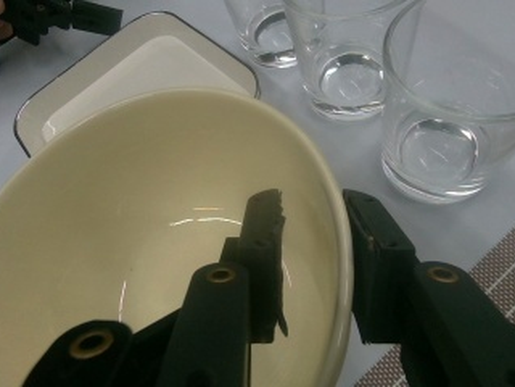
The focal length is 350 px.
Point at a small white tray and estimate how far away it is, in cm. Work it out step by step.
Position in the image: (158, 55)
Edge pixels: (27, 101), (223, 49)
Size in the image = √((223 − 27)² + (101 − 49)²) = 203 px
Actual size ≈ 15.9 cm
Depth = focal length × actual size / size in the image = 350 × 15.9 / 203 = 27.4 cm
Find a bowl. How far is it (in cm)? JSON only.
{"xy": [116, 213], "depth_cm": 14.0}
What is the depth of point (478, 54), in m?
0.175
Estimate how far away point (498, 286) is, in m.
0.174
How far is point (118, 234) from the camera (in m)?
0.144
